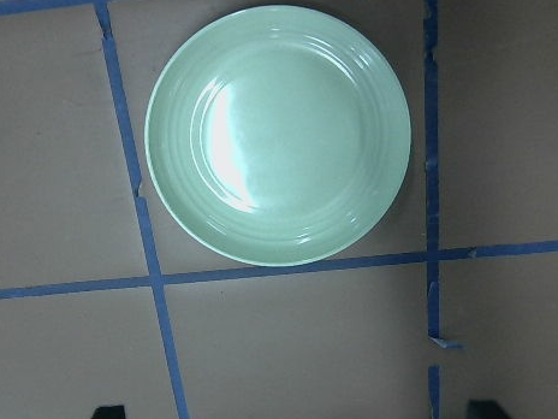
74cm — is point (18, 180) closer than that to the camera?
yep
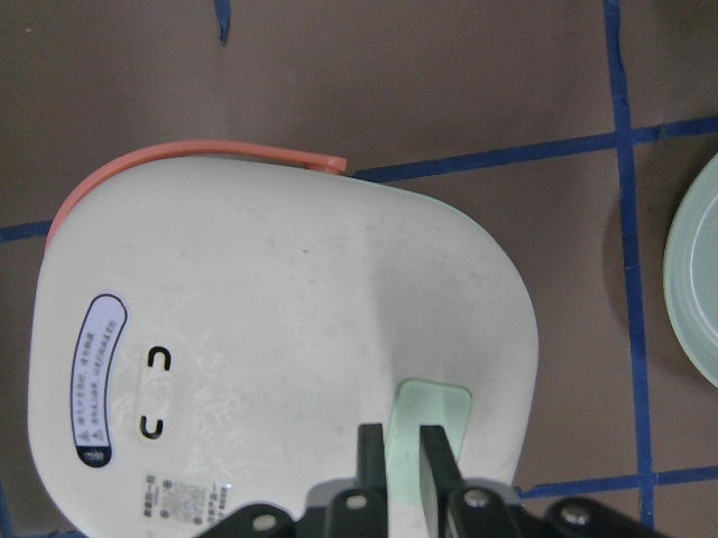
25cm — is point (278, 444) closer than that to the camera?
yep
